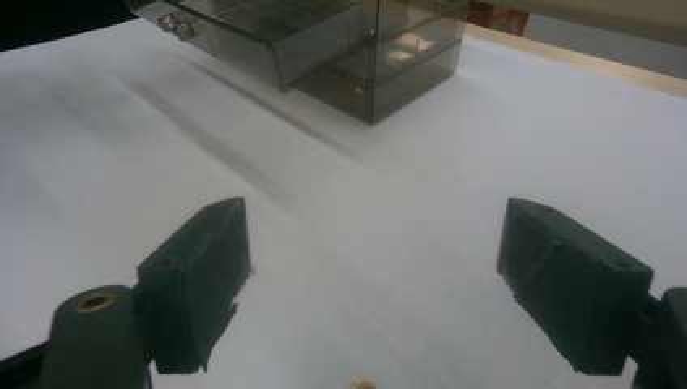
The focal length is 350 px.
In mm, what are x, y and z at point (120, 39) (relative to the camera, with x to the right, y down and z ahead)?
(-283, -197, 445)

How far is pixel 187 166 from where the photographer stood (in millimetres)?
269

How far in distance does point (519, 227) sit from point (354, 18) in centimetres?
19.7

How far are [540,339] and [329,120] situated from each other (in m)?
0.222

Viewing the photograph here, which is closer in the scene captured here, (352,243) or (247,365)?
(247,365)

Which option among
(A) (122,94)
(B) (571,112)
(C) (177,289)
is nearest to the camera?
(C) (177,289)

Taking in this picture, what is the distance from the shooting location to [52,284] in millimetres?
198

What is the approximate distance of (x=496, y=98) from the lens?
33.3 cm

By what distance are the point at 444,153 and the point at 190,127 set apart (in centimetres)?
21.6

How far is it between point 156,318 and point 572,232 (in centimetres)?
8.4

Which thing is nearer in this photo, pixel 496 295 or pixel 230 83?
pixel 496 295

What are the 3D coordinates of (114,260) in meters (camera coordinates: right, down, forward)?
(-0.137, 0.039, 0.209)

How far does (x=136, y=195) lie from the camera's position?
248mm

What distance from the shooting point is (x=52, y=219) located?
0.764 ft

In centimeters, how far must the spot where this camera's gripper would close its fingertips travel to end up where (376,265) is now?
9.9

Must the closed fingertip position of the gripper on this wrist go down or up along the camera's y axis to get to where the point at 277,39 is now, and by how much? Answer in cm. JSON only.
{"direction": "up", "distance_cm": 9.4}

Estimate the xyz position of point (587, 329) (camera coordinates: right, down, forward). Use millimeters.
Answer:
(46, 26, 66)

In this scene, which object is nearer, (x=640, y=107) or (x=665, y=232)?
(x=665, y=232)

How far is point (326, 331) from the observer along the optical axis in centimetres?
17.7

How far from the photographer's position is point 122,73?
0.379 metres

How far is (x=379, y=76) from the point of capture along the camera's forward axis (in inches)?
10.80

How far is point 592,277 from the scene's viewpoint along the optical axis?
0.213 ft

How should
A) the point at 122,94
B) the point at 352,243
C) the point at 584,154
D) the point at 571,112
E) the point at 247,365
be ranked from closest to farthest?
the point at 247,365
the point at 352,243
the point at 584,154
the point at 571,112
the point at 122,94

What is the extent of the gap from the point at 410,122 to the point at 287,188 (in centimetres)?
12.7

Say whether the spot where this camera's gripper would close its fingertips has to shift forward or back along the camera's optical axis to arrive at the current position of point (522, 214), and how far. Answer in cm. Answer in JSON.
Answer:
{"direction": "back", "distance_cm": 2.8}

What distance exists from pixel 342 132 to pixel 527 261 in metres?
0.230

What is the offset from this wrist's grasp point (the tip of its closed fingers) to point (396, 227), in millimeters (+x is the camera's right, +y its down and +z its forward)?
(25, 15, 111)
